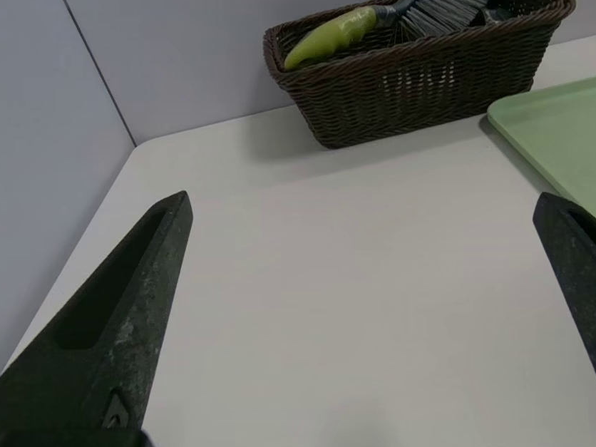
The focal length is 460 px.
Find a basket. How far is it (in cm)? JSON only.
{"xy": [398, 85], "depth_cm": 44.4}
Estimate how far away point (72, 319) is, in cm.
7.9
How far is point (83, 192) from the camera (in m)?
0.505
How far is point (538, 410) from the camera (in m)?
0.225
